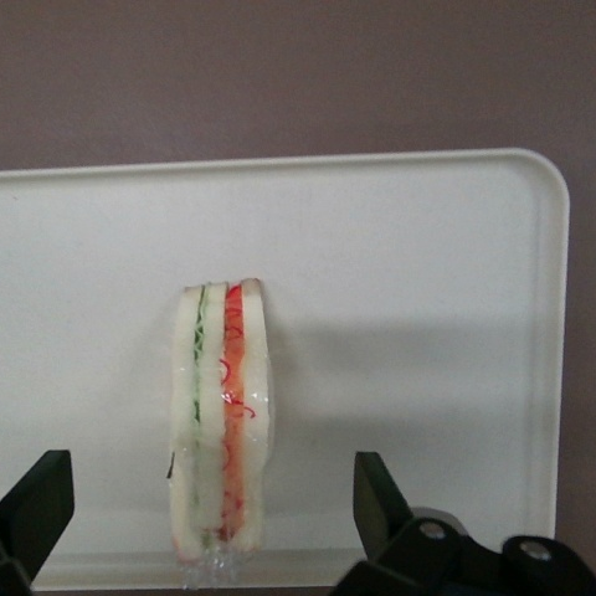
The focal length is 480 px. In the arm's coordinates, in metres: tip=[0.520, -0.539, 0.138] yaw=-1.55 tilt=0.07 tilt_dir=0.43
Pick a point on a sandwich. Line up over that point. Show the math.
Sandwich: pixel (224, 410)
Where the gripper would land: (232, 392)
Offset right in the image ≈ -0.004 m
Offset up in the image ≈ -0.008 m
Image right, in the arm's axes = (cos(yaw), sin(yaw)) = (cos(-1.55), sin(-1.55)) = (0.021, -1.000)
Image up, in the arm's axes = (-sin(yaw), cos(yaw)) = (1.000, 0.021)
Move = offset right × image right + offset up × image up = -0.004 × (0.021, -1.000) + (-0.008) × (1.000, 0.021) = (-0.008, 0.004) m
Goal = tip + move = (0.520, -0.539) + (-0.008, 0.004) = (0.512, -0.535) m
Distance to move = √((-0.008)² + 0.004²) = 0.009 m
Lined up before the move (within 0.02 m)? 0.009 < 0.02, so yes
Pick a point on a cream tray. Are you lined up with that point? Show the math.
Cream tray: pixel (411, 312)
Where the gripper would land: (232, 392)
Offset right in the image ≈ 0.105 m
Offset up in the image ≈ 0.033 m
Image right, in the arm's axes = (cos(yaw), sin(yaw)) = (cos(-1.55), sin(-1.55)) = (0.021, -1.000)
Image up, in the arm's axes = (-sin(yaw), cos(yaw)) = (1.000, 0.021)
Move = offset right × image right + offset up × image up = 0.105 × (0.021, -1.000) + 0.033 × (1.000, 0.021) = (0.035, -0.104) m
Goal = tip + move = (0.520, -0.539) + (0.035, -0.104) = (0.555, -0.643) m
Distance to move = √(0.035² + (-0.104)²) = 0.110 m
Lined up (within 0.02 m)? 0.110 ≥ 0.02, so no
